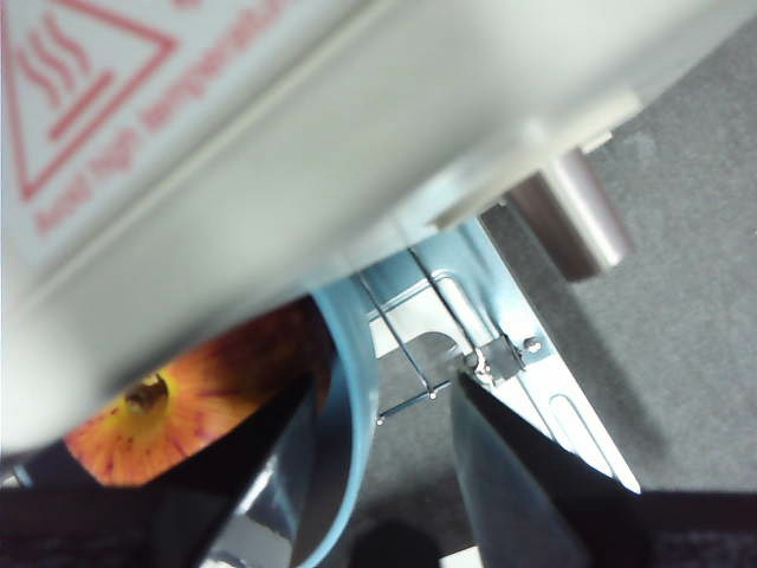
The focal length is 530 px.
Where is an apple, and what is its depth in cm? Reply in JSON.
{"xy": [178, 408], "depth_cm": 12.7}
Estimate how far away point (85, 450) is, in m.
0.14
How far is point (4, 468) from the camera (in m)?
0.07
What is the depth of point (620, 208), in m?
0.22
